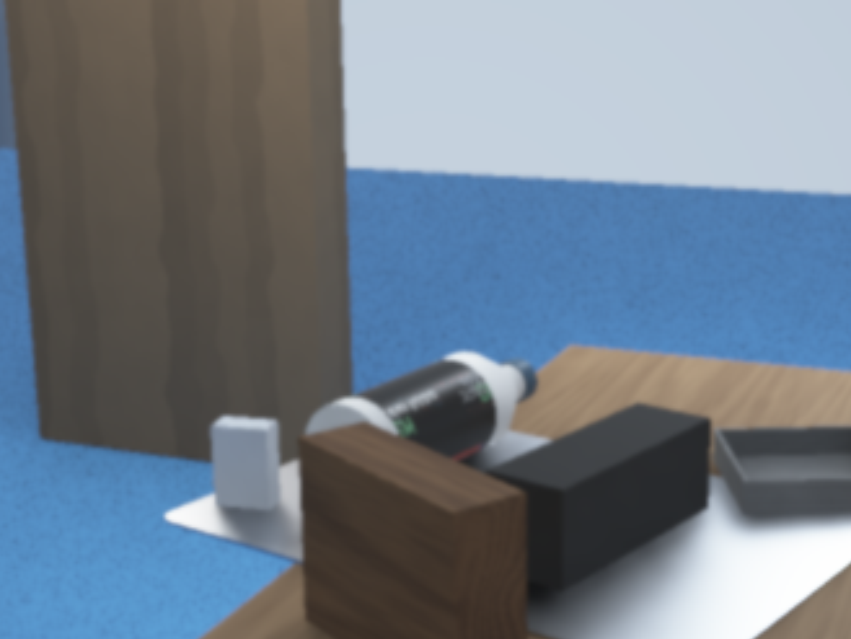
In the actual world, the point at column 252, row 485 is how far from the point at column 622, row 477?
~0.23 meters
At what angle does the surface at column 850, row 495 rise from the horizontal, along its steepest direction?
~90°
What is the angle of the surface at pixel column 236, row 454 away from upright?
~0°
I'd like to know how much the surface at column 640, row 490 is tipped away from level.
~90°
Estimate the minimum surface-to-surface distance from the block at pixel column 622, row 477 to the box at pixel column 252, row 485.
~0.16 meters
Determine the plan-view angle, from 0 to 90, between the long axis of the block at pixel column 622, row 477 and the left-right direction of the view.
~50°
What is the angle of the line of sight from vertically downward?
~75°
